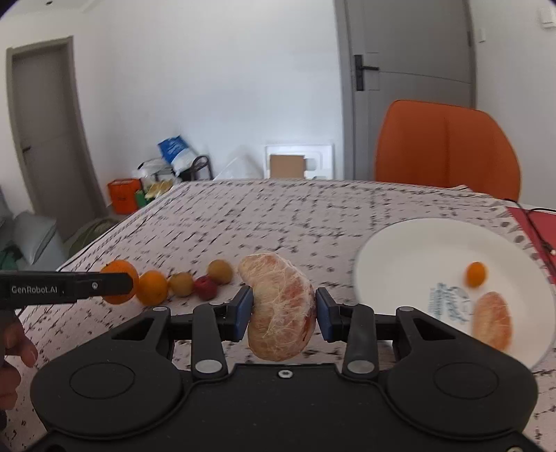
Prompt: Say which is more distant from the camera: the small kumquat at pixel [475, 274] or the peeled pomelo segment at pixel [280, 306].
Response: The small kumquat, it's more distant.

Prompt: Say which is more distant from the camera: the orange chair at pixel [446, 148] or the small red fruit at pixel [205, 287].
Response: The orange chair, it's more distant.

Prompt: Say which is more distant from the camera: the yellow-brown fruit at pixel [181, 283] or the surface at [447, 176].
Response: The surface at [447, 176], it's more distant.

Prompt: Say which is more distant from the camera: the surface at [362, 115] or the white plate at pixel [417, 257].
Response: The surface at [362, 115], it's more distant.

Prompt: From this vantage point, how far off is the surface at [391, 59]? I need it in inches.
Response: Maybe 48.0 inches.

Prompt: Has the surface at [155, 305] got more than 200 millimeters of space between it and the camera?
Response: Yes

